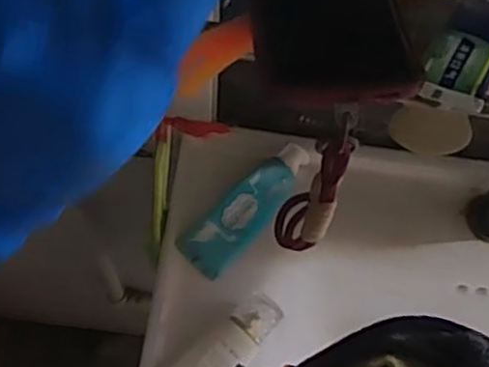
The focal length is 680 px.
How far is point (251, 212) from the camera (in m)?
0.62
